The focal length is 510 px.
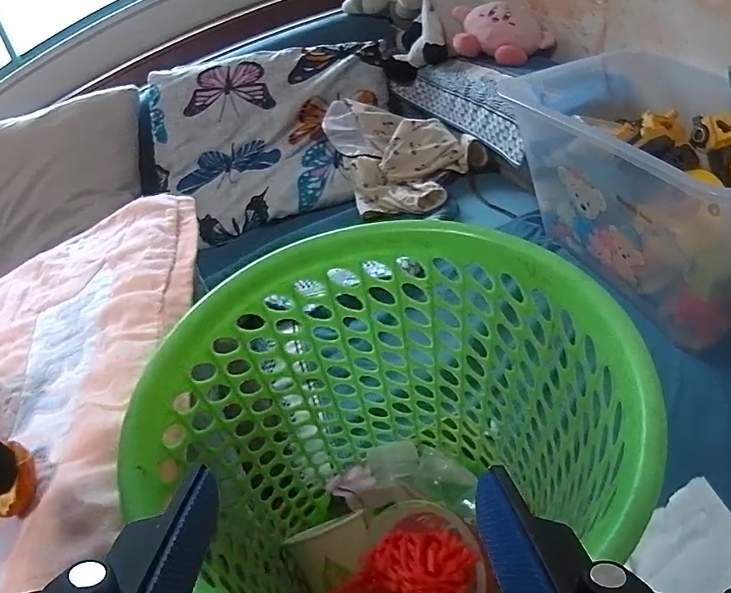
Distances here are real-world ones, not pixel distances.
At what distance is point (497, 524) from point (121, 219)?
0.556 metres

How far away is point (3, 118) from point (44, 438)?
1.922m

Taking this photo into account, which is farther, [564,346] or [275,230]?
[275,230]

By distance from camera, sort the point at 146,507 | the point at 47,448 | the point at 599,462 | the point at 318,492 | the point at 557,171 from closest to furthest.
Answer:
the point at 146,507, the point at 599,462, the point at 47,448, the point at 318,492, the point at 557,171

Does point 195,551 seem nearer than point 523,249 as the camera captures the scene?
Yes

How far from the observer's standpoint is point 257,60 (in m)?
1.119

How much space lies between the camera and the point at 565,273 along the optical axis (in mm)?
272

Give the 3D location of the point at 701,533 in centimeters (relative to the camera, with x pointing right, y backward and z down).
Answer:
(33.3, -37.3, 22.1)

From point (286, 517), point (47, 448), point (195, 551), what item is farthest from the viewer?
point (286, 517)

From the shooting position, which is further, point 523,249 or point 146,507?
point 523,249

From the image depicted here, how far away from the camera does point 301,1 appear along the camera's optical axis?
1.429m

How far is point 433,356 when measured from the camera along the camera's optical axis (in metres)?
0.377

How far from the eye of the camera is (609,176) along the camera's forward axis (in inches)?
21.84

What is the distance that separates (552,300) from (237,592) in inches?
9.22

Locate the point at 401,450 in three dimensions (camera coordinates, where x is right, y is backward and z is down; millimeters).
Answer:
(28, -379, 119)

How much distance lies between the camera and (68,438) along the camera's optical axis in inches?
10.95

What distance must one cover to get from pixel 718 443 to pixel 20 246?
143.3 centimetres

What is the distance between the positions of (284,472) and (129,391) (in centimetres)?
13.6

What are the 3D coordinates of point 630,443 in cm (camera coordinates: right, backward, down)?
(12.1, -19.9, 6.4)

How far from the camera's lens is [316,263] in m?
0.331

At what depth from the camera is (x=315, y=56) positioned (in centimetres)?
114.6

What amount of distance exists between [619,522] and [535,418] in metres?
0.170

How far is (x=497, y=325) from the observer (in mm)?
331
